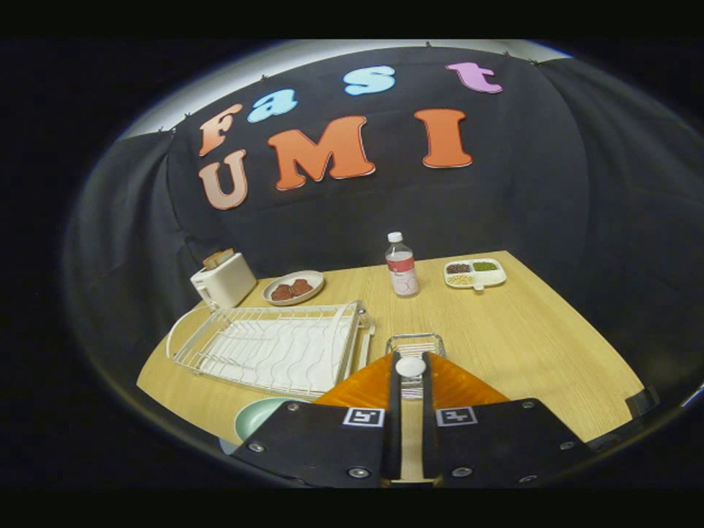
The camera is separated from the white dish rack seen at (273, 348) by 49.2 centimetres.
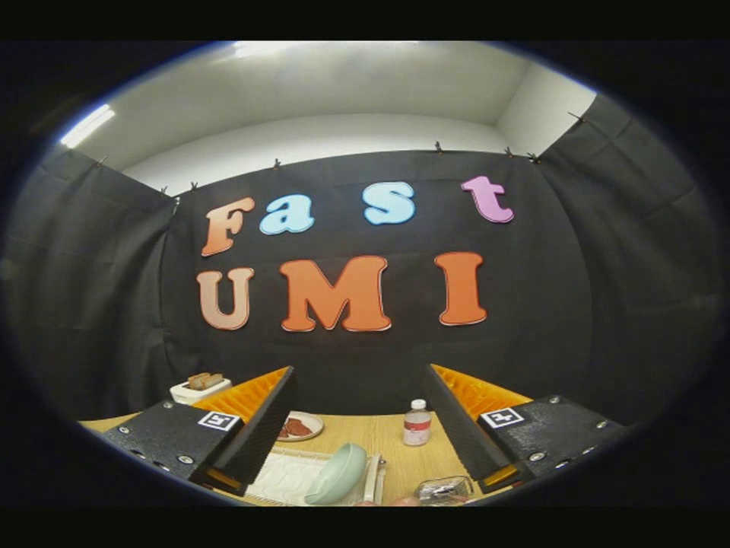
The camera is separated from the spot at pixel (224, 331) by 78.6 centimetres.
